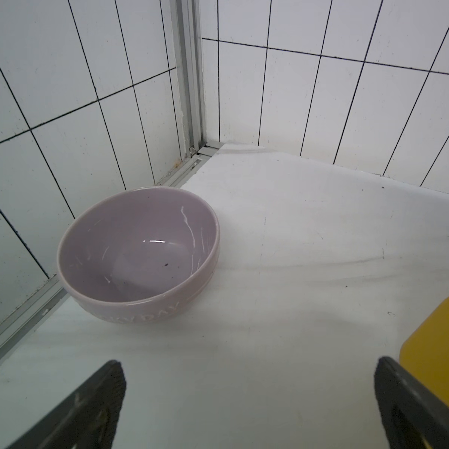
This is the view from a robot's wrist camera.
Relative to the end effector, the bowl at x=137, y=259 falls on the left.
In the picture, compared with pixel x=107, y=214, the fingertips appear lower.
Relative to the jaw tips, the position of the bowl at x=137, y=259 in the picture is higher.
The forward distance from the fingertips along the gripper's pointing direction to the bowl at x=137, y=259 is 129 millimeters.
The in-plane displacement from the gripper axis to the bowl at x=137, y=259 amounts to 97 millimeters left and 42 millimeters down.
